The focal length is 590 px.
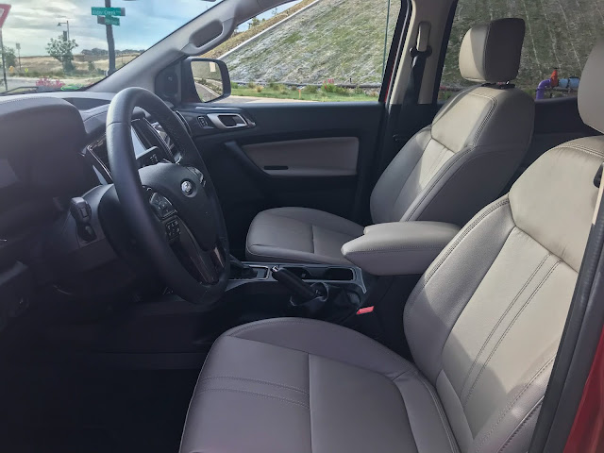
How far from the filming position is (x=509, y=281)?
4.25 ft

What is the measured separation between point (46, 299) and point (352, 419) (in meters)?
0.82

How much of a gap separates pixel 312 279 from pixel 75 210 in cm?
83

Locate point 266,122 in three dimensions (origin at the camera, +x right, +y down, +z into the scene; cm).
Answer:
(-18, -52, 293)

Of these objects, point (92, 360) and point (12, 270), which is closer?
point (12, 270)

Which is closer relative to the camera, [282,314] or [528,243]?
[528,243]

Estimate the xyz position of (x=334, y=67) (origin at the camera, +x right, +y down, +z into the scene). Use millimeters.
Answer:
(165, -806, 2992)

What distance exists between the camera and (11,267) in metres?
1.39

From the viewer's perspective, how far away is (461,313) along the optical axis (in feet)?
4.59

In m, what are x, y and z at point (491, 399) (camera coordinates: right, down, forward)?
(0.37, 0.34, 1.15)

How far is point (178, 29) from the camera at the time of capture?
2496mm

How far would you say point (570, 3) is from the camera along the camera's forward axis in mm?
2506

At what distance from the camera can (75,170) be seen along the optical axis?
60.9 inches

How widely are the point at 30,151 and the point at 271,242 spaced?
42.3 inches

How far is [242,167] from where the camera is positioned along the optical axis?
115 inches

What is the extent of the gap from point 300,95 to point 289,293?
142 cm

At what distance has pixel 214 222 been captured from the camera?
1.66 meters

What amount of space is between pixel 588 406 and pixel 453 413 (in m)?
0.43

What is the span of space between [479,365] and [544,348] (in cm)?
20

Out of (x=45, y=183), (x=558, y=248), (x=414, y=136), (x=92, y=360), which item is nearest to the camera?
(x=558, y=248)

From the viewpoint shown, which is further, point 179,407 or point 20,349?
point 179,407

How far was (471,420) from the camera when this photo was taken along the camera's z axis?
3.95ft

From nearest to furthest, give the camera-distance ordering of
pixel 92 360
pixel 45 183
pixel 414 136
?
pixel 45 183 < pixel 92 360 < pixel 414 136
